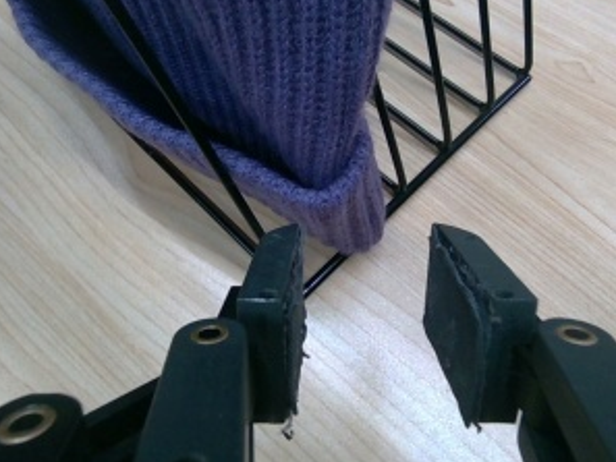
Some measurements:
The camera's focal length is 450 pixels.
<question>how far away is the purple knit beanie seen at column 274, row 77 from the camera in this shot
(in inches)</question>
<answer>About 4.3 inches.</answer>
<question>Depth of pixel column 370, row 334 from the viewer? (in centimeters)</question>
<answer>About 17.0 centimeters.</answer>
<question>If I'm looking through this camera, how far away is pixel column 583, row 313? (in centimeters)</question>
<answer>About 16.9 centimeters.</answer>
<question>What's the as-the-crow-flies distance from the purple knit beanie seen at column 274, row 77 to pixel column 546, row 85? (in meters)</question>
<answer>About 0.167 meters.</answer>
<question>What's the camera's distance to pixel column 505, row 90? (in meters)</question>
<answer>About 0.215 meters.</answer>
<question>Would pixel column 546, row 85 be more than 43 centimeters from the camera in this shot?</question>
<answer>No.</answer>
